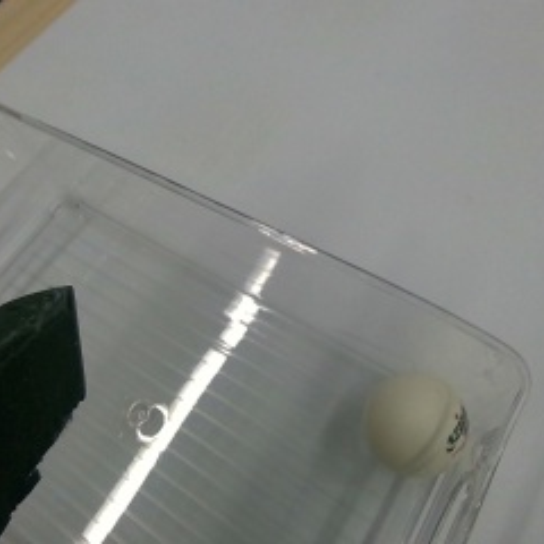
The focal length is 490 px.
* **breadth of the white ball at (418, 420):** 3.7 cm
